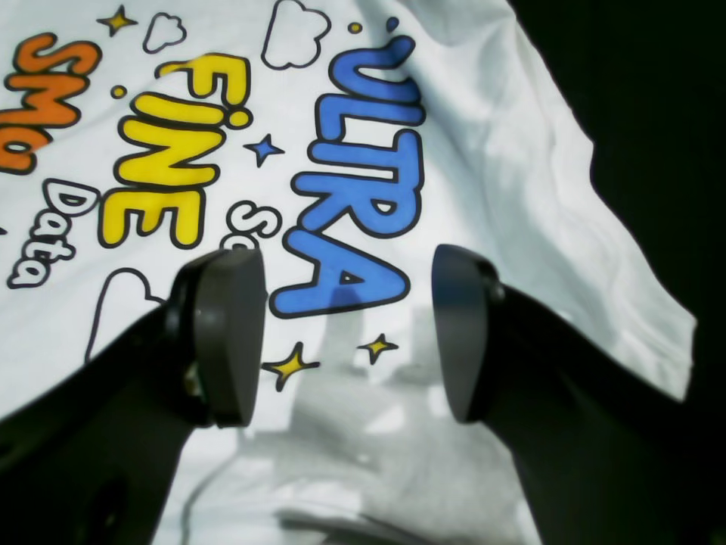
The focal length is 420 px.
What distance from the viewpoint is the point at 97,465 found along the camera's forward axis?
0.185 feet

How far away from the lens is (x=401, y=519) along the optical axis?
19.7 cm

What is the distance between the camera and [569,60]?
29.9 cm

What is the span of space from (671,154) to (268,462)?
310 mm

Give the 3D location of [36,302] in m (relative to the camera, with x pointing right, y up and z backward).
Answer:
(-0.182, -0.017, -0.221)

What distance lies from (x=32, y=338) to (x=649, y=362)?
332 mm

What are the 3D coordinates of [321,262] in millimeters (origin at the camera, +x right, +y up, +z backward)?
(-25, 6, -238)

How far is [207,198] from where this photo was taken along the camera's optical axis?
0.247m

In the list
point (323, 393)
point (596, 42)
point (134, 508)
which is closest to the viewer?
point (134, 508)

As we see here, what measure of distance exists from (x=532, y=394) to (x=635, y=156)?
10.58 inches

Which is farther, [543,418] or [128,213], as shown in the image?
[128,213]

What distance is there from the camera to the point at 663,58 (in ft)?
1.001

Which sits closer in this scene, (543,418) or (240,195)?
(543,418)

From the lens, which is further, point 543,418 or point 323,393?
point 323,393

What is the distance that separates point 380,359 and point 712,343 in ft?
0.613

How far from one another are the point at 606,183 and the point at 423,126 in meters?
0.120

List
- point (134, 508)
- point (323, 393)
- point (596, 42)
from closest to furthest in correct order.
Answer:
point (134, 508) < point (323, 393) < point (596, 42)

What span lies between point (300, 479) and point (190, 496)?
0.053 meters

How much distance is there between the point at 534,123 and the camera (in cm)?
26.2

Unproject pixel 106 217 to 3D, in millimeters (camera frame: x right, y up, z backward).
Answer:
(-153, 33, -239)

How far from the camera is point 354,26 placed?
30.0 cm

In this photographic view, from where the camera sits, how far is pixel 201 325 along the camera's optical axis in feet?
0.245

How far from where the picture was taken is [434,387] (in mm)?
220
